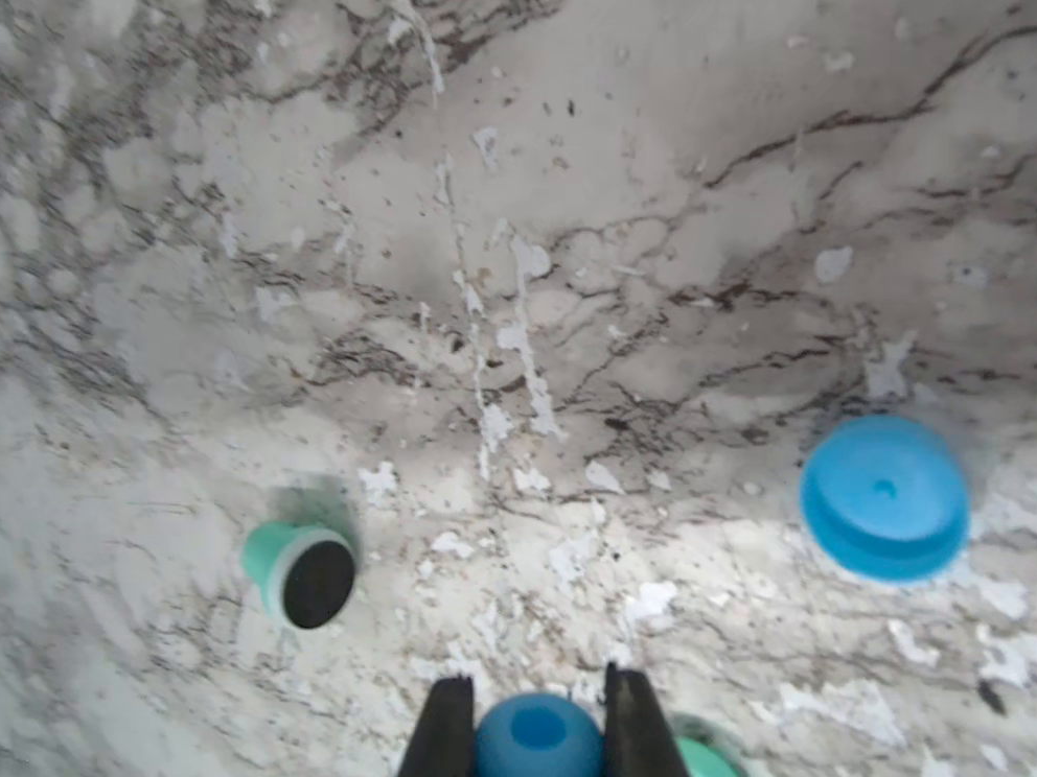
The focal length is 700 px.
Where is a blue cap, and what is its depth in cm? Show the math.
Position in the image: (881, 479)
Opposite edges: (885, 415), (885, 580)
Apparent size = 580 - 415 = 165 px
Physical size ~ 2.8 cm
Distance from the camera = focal length * physical size / apparent size = 700 * 2.8 / 165 = 11.9 cm
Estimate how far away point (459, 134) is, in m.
0.16
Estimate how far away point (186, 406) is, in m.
0.25
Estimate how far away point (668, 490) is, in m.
0.15
